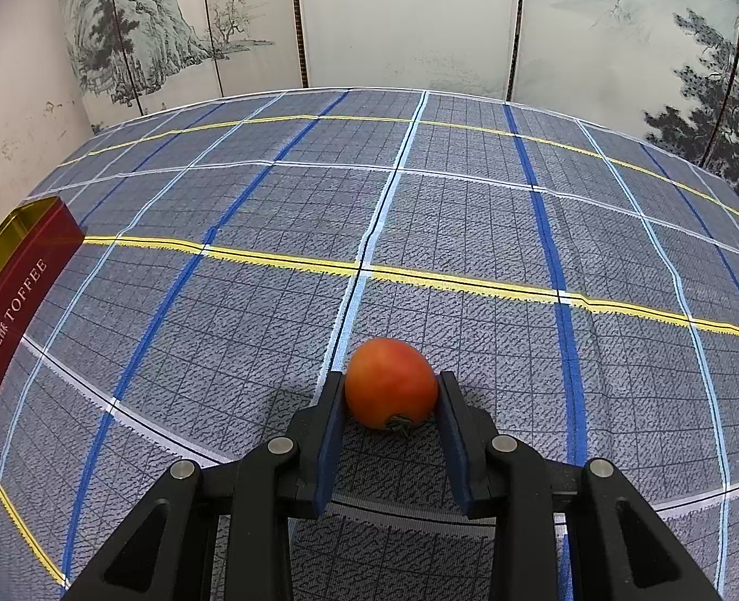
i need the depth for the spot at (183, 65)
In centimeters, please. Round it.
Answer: Maybe 86 centimeters.
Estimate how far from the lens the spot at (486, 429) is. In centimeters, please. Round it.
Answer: Roughly 8 centimeters from the viewpoint.
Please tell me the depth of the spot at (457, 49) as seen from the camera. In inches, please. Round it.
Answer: I'd estimate 22 inches.
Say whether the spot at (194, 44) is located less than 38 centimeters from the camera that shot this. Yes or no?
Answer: no
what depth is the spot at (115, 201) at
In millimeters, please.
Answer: 255 millimeters.
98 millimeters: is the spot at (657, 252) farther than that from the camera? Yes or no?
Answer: yes
